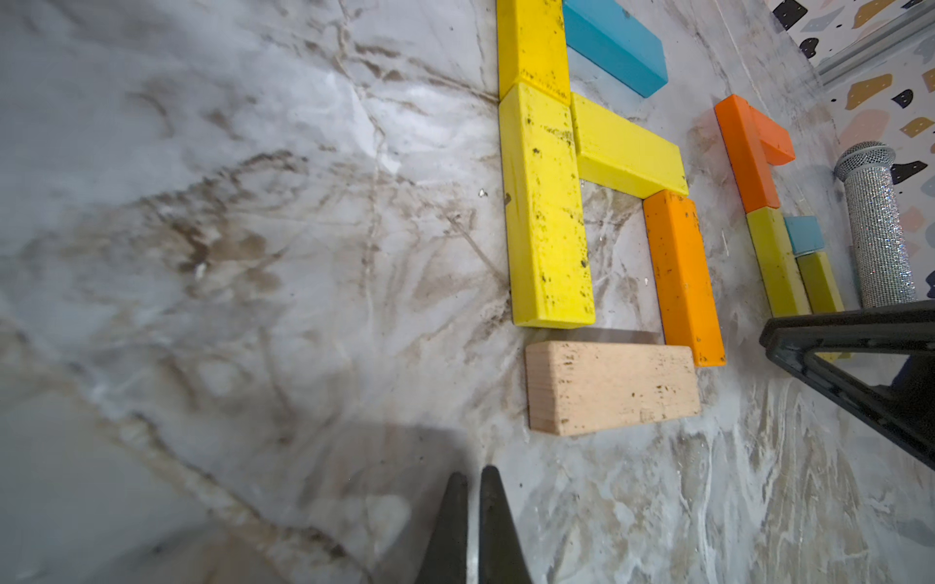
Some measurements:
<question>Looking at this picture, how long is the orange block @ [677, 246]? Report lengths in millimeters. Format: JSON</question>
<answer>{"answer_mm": 86}</answer>
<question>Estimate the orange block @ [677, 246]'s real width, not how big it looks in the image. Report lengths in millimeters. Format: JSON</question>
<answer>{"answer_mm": 30}</answer>
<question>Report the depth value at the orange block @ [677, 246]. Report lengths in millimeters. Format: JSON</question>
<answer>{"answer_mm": 167}</answer>
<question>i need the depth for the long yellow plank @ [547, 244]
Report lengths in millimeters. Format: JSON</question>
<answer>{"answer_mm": 118}</answer>
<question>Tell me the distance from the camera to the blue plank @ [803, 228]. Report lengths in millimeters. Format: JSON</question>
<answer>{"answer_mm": 284}</answer>
